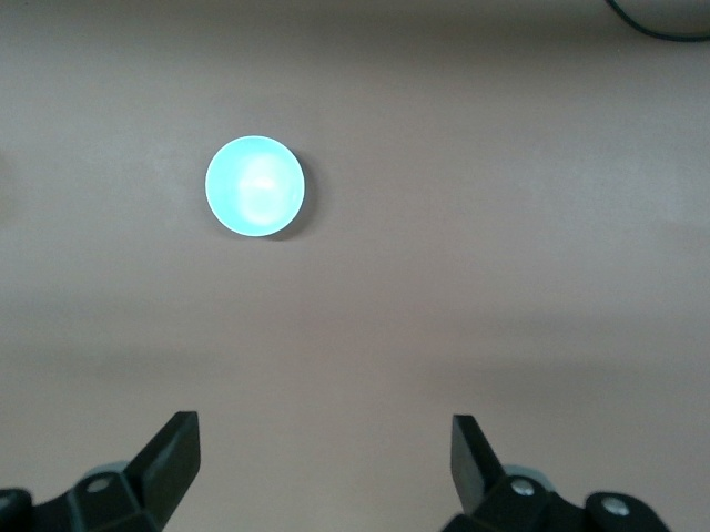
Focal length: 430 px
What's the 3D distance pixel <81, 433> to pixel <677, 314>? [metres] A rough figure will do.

Around 0.83m.

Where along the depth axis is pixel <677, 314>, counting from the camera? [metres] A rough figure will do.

Around 0.57m.

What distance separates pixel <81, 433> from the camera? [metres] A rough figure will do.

Around 0.60m.

